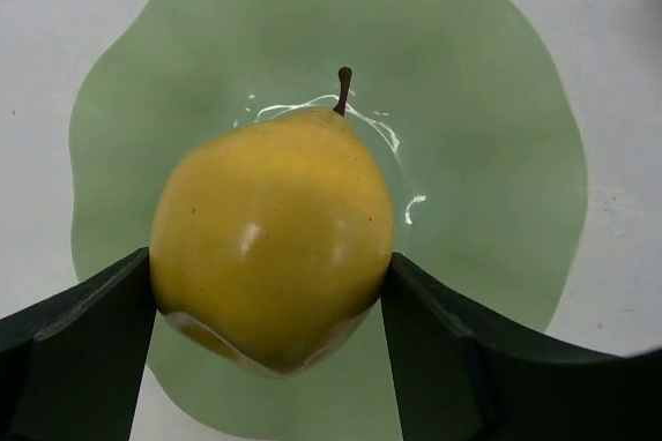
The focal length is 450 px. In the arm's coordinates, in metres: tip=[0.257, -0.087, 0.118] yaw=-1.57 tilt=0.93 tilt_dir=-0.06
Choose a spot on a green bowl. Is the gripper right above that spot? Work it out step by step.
Green bowl: pixel (239, 40)
Spot straight below the gripper: (270, 260)
Gap right in the image ≈ -0.013 m
Gap up in the image ≈ 0.099 m
Image right, in the arm's axes = (cos(yaw), sin(yaw)) = (cos(-1.57), sin(-1.57)) = (0.001, -1.000)
Image up, in the arm's axes = (-sin(yaw), cos(yaw)) = (1.000, 0.001)
Move = gap right * image right + gap up * image up = -0.013 * (0.001, -1.000) + 0.099 * (1.000, 0.001) = (0.099, 0.013) m
Target = tip + move = (0.257, -0.087) + (0.099, 0.013) = (0.356, -0.074) m
Length of the move = sqrt(0.099^2 + 0.013^2) = 0.100 m
Lined up (within 0.02 m)? 0.100 >= 0.02, so no
